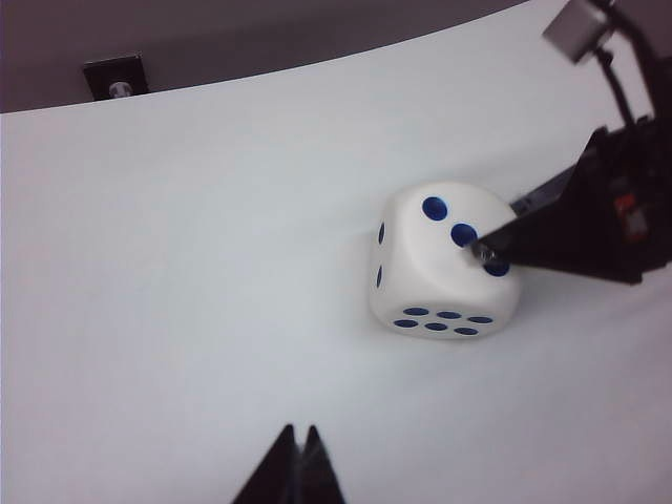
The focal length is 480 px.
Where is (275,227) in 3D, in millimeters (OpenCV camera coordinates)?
(-51, -19, 353)

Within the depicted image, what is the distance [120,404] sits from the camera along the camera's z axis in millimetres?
283

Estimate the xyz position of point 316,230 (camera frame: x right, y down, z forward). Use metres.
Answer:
(-0.021, -0.017, 0.358)

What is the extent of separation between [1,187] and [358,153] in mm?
260

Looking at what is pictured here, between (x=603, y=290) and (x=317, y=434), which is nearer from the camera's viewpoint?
(x=317, y=434)

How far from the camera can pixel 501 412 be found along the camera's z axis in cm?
31.9

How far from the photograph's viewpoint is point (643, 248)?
8.65 inches

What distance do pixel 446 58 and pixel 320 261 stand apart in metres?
0.257

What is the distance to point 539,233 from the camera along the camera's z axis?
242 millimetres

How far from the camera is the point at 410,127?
419mm

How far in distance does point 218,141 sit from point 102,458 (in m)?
0.235

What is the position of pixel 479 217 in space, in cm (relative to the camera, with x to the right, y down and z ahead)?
(8.0, -2.1, 28.6)

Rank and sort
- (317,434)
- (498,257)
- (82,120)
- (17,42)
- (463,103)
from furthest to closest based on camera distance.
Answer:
(17,42)
(463,103)
(82,120)
(317,434)
(498,257)

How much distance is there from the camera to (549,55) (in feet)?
1.612

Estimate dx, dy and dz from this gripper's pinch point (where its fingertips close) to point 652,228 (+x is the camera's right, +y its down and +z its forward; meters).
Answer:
(0.147, -0.049, 0.120)

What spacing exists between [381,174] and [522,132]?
147 millimetres

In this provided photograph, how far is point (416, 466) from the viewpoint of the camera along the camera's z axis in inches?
11.60

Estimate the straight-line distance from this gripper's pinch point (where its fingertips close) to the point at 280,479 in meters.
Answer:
0.015

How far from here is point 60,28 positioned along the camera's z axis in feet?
2.072

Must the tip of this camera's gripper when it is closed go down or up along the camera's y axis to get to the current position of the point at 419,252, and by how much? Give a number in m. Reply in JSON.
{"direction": "up", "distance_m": 0.038}

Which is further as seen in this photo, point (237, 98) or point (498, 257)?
point (237, 98)

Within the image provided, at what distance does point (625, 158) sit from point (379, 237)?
14.9 centimetres

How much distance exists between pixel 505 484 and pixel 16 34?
74.3cm

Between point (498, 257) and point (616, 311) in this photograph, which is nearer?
point (498, 257)

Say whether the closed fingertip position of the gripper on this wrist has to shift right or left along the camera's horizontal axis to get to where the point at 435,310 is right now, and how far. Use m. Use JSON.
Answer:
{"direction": "right", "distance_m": 0.062}

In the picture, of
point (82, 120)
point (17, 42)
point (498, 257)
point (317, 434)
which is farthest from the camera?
point (17, 42)

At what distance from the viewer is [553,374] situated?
1.105ft
